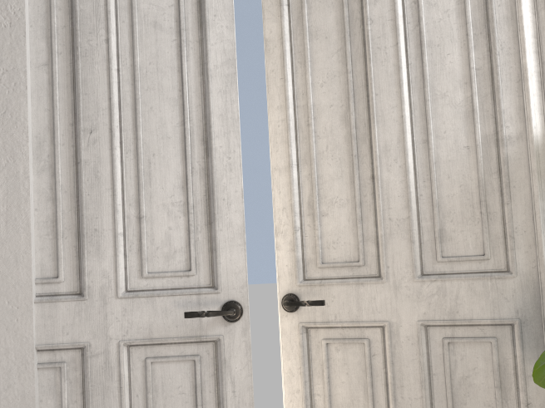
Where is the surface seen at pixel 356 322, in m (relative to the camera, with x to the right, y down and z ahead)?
(0.34, 0.48, 2.98)

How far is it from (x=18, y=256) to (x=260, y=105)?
40734mm

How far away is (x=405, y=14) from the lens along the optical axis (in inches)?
118

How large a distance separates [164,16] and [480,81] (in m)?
1.25

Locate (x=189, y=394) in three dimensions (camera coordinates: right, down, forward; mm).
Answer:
(-306, 699, 2705)

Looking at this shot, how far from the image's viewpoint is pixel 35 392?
2.65m

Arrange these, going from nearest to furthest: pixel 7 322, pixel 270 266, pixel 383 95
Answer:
pixel 7 322
pixel 383 95
pixel 270 266

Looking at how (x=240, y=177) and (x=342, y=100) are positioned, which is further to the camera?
(x=342, y=100)

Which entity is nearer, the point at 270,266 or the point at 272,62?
the point at 272,62

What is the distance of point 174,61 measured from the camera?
2.81 m

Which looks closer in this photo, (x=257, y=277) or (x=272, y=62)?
(x=272, y=62)

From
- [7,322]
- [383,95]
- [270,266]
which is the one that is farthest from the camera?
[270,266]

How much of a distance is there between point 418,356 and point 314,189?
792mm

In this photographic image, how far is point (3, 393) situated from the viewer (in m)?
2.65

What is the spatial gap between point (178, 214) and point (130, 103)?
1.52 ft

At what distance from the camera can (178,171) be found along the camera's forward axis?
2.77 metres

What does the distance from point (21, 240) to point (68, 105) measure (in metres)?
0.54

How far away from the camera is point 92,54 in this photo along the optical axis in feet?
9.11

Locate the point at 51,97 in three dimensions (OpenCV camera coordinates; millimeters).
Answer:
(-840, -404, 2782)

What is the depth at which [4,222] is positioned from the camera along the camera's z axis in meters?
2.70

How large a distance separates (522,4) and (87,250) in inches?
73.8

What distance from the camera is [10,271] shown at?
268cm

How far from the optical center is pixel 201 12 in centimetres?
282
